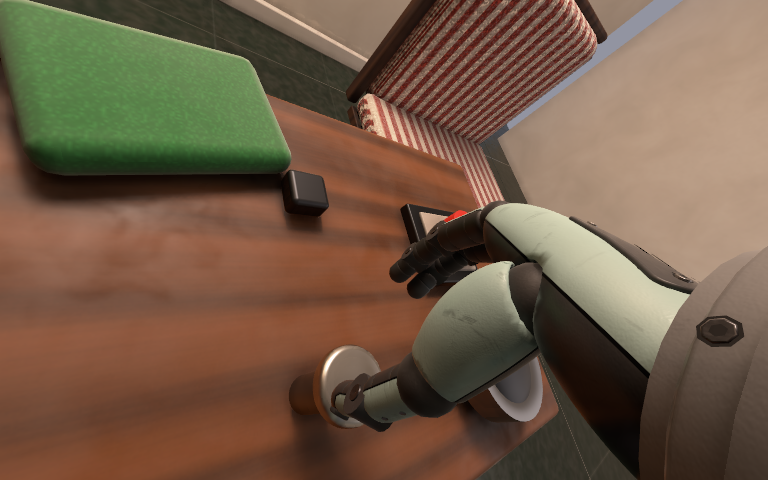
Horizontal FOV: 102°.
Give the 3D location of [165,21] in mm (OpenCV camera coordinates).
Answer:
(-895, -895, 1285)

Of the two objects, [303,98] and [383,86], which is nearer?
[383,86]

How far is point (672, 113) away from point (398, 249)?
3.063 metres

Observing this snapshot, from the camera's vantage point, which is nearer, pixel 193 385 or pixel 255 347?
pixel 193 385

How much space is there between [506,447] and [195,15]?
189.5 cm

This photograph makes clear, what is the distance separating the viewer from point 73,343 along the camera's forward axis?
15.8 cm

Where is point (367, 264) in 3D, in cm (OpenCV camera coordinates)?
(-1.6, 2.4, 30.6)

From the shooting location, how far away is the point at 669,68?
92.85 inches

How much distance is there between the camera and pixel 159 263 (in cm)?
19.6

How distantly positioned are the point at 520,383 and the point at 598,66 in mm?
3380

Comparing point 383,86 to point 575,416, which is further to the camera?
point 575,416

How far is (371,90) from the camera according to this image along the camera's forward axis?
3.616 ft

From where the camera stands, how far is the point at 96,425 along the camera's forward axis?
151 mm

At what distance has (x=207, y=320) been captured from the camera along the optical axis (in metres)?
0.199

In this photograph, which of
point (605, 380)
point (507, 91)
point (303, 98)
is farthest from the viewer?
point (303, 98)

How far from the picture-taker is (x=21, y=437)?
0.445 feet

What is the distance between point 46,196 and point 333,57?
2.105m

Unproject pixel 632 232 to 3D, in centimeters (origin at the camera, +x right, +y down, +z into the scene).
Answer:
(195.6, -5.9, 246.7)

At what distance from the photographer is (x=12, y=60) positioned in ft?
0.568

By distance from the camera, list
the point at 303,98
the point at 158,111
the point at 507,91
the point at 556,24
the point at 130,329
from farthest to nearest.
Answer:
1. the point at 303,98
2. the point at 507,91
3. the point at 556,24
4. the point at 158,111
5. the point at 130,329

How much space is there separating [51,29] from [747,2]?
3.538 metres

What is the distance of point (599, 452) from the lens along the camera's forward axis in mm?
1943

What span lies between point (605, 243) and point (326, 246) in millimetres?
237
